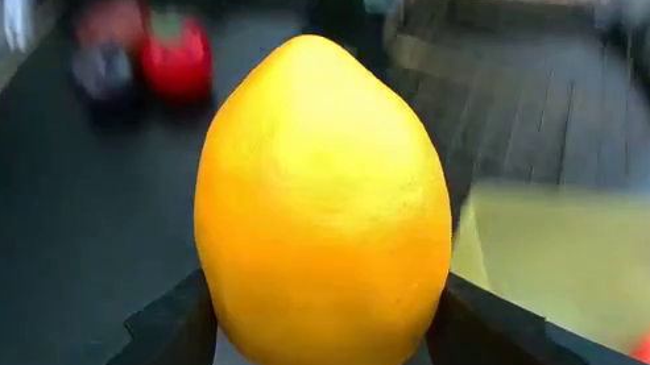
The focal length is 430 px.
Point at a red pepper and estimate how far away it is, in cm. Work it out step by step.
Location: (176, 56)
Edges: (140, 57), (211, 57)
Size in pixels = 211 - 140 = 71 px
Real size ≈ 6.6 cm
Distance from the camera = focal length * real size / size in pixels = 430 * 6.6 / 71 = 40.0 cm
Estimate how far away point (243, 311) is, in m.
0.085
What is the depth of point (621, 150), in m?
0.423
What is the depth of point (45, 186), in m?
0.368
